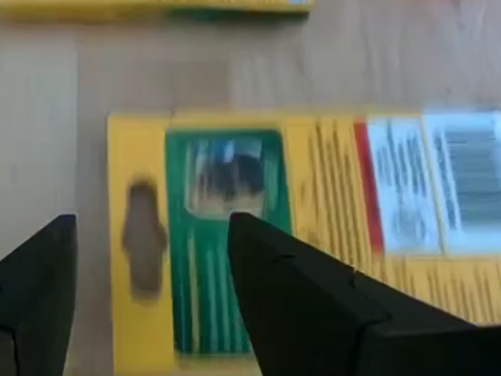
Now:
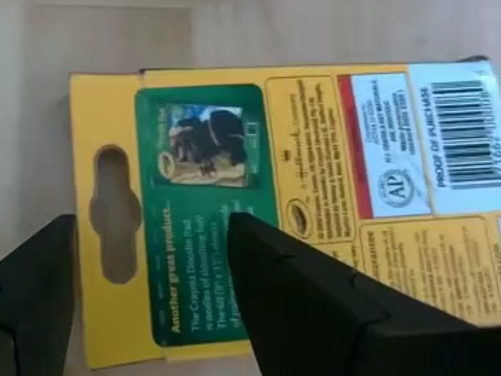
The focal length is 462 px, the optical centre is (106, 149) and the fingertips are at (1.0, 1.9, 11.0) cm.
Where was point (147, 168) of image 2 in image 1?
[174, 199]
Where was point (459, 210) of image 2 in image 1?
[469, 252]
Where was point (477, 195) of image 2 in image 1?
[488, 238]
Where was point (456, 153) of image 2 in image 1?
[467, 197]
